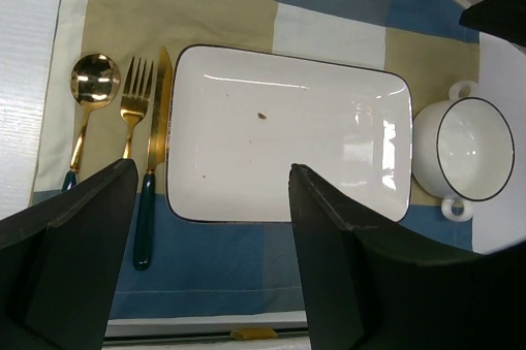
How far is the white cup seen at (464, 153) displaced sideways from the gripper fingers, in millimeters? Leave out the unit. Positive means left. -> -274
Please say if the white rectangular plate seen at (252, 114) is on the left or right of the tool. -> right
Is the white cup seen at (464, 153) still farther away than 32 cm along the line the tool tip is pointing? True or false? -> False.
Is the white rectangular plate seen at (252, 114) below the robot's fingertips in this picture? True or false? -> False.
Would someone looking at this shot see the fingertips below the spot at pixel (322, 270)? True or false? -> False.
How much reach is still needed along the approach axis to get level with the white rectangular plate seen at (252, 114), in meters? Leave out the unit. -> 0.17
